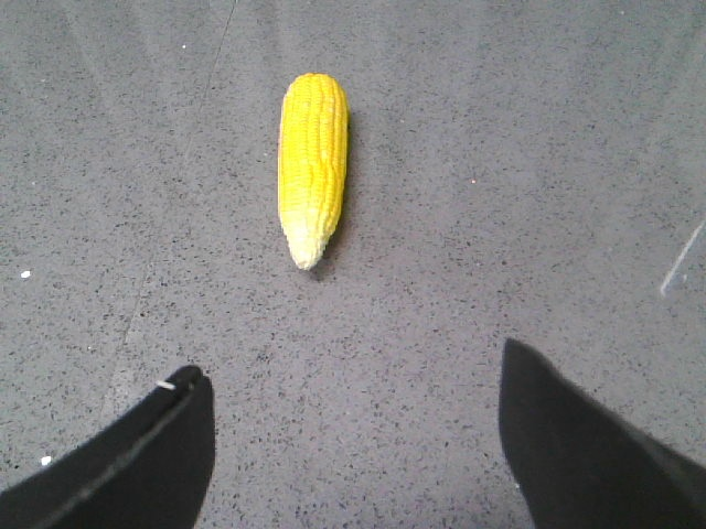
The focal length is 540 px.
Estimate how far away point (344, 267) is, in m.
0.36
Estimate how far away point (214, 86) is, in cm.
49.8
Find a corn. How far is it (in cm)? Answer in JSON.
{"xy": [314, 107], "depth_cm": 39.8}
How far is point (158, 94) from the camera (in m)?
0.49
